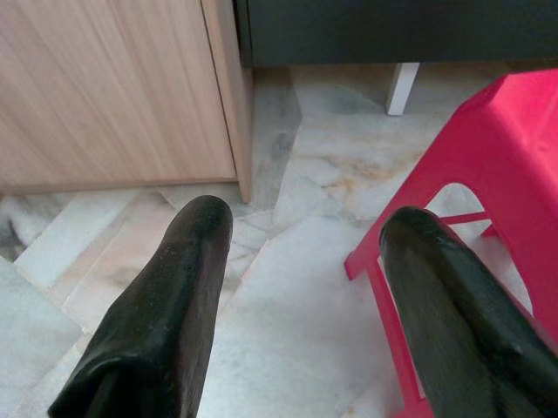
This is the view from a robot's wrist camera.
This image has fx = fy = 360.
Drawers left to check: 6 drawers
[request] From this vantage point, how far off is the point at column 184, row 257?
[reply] 6.9 centimetres
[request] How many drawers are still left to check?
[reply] 6 drawers
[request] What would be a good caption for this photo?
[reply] A gripper's view of a room floor and nearby furniture.
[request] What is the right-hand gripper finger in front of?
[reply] A pinkish-red stool
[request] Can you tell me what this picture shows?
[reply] Two dark gripper fingers reach out over a marble-patterned floor, with a light wood-grain panel on the left, a dark piece of furniture at the top and a pinkish-red stool on the right.
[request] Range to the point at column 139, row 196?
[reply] 80.5 centimetres
